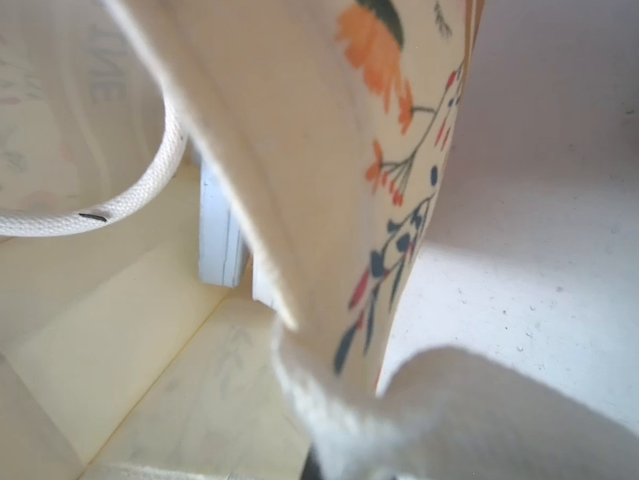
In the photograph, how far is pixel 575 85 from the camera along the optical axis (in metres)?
0.25

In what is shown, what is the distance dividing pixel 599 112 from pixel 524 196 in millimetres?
74

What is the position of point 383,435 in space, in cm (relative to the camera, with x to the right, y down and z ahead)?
(1.2, 3.4, 7.0)

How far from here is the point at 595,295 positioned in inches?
9.12

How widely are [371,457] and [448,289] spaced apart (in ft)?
0.83

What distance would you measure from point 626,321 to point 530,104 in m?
0.16

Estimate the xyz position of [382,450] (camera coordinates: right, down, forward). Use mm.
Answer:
(12, 36, 70)

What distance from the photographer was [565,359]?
0.24 m

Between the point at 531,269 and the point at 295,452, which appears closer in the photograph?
the point at 295,452

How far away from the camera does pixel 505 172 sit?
0.915 ft

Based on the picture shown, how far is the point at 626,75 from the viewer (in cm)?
22.9

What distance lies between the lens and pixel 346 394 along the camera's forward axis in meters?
0.07

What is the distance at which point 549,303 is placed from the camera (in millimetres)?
250

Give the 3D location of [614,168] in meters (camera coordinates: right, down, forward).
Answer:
(0.204, -0.046, 0.230)

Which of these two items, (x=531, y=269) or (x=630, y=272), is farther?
(x=531, y=269)

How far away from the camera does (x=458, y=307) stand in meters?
0.29

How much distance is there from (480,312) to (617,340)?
8.7 centimetres

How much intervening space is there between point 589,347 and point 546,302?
0.04m

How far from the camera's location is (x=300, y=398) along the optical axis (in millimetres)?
69

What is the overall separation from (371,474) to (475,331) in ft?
0.80
